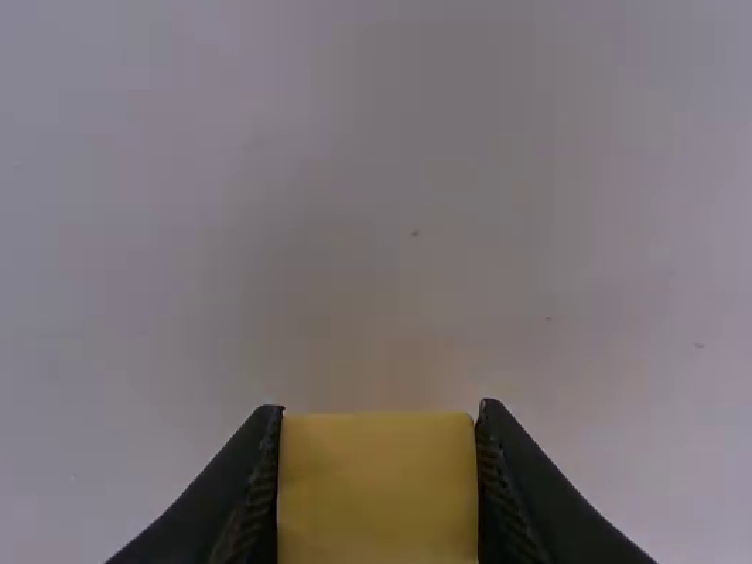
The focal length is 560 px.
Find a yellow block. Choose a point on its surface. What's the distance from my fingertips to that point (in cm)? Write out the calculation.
Where the fingertips would meet: pixel (381, 434), depth ≈ 9.5 cm
Yellow block: pixel (378, 486), depth ≈ 8.4 cm
Forward = object depth − fingertip depth = 8.4 − 9.5 = -1.1 cm
Right of the fingertips ≈ -0.1 cm
Down from the fingertips ≈ 0.4 cm
Straight-line distance = √(forward² + right² + down²) = √((-1.1)² + (-0.1)² + 0.4²) = 1.2 cm
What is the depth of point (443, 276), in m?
0.113
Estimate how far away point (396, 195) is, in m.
0.108
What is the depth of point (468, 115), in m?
0.103
